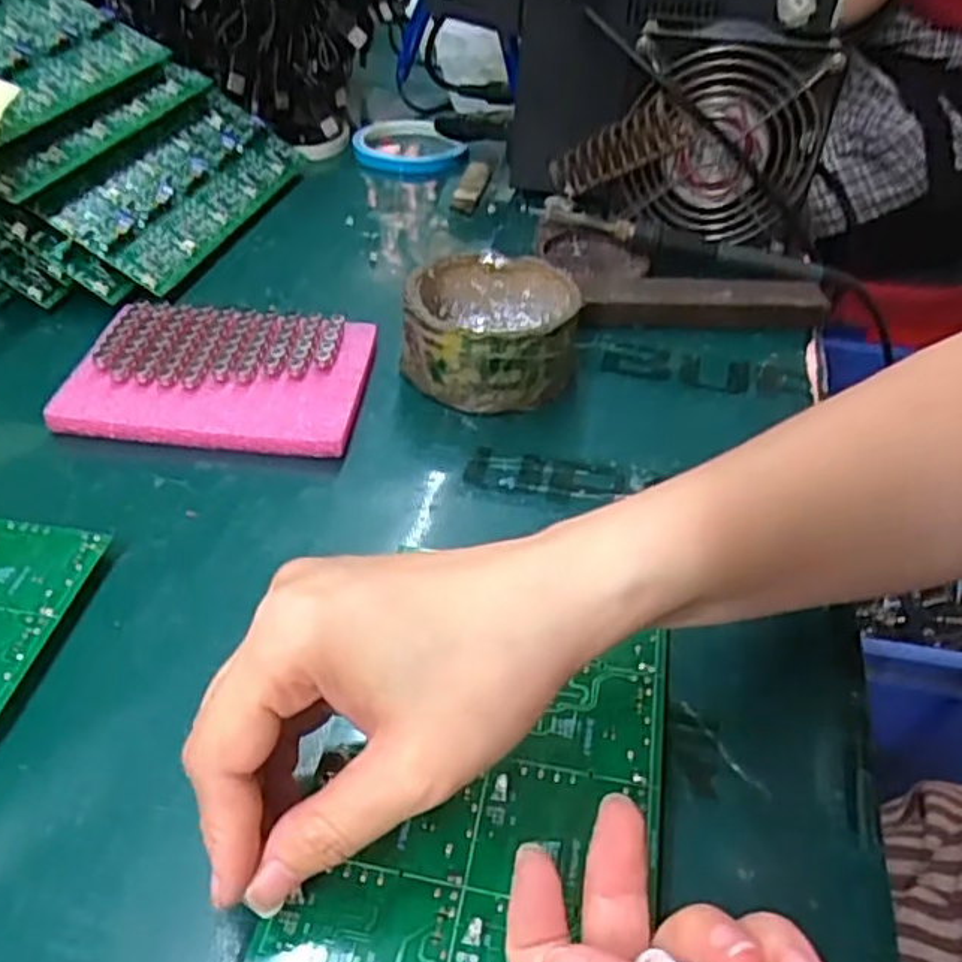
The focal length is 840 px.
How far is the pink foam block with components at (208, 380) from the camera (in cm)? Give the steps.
Endpoints: (76, 366), (364, 393)
Actual size: about 14.8 cm
Size in pixels = sqrt((364 - 76)^2 + (393 - 366)^2) = 289 px
Distance from the camera = focal length * actual size / size in pixels = 840 * 14.8 / 289 = 43.0 cm
